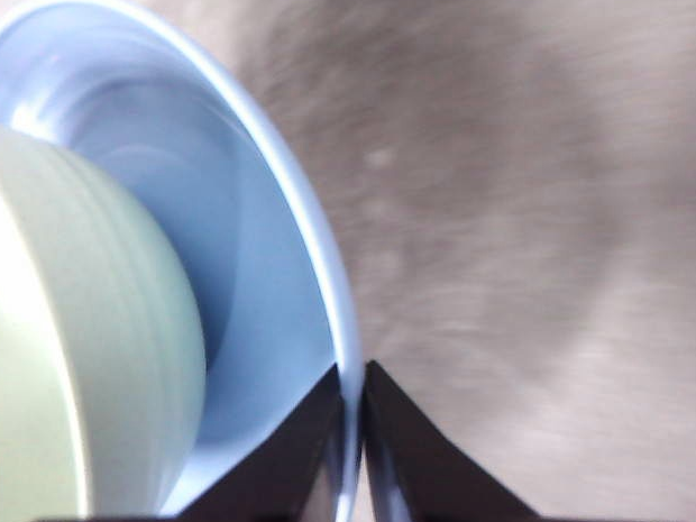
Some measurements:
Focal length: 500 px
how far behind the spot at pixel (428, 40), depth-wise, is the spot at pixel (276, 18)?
43 mm.
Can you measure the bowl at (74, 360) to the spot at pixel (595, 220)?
150 mm.
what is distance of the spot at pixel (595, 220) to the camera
162 mm.
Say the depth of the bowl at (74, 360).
103 mm.
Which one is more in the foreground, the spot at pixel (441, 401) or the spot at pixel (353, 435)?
The spot at pixel (353, 435).
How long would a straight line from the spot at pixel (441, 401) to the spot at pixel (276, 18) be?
185 mm.
